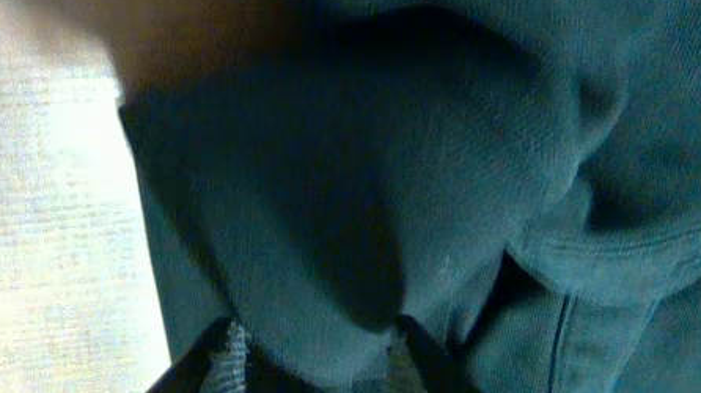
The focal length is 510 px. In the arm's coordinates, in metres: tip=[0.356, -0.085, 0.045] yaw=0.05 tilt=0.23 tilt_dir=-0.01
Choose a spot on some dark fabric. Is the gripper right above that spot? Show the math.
Dark fabric: pixel (502, 167)
Where the gripper would land: (297, 331)
Offset right in the image: about 0.041 m
Offset up in the image: about 0.029 m
Image right, in the arm's axes = (cos(yaw), sin(yaw)) = (cos(0.05), sin(0.05)) = (0.999, 0.050)
Image up, in the arm's axes = (-sin(yaw), cos(yaw)) = (-0.050, 0.999)
Move = offset right * image right + offset up * image up = 0.041 * (0.999, 0.050) + 0.029 * (-0.050, 0.999) = (0.040, 0.031) m
New position = tip + move = (0.356, -0.085) + (0.040, 0.031) = (0.396, -0.054) m
Distance to move = sqrt(0.040^2 + 0.031^2) = 0.051 m
Lined up (within 0.02 m)? 0.051 >= 0.02, so no
